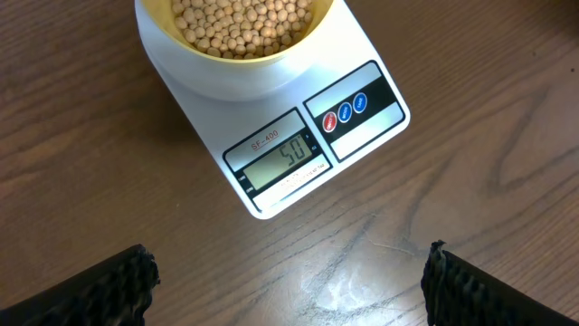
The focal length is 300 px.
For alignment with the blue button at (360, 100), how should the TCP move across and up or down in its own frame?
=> Needs 0.054 metres right and 0.016 metres up to point at the blue button at (360, 100).
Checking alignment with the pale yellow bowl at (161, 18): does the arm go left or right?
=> It's left for the pale yellow bowl at (161, 18).
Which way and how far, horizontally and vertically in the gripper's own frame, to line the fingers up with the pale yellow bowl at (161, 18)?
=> The in-plane displacement from the gripper axis to the pale yellow bowl at (161, 18) amounts to 0.074 metres left and 0.073 metres up.
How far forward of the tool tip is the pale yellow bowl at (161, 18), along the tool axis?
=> Still 0.115 metres.
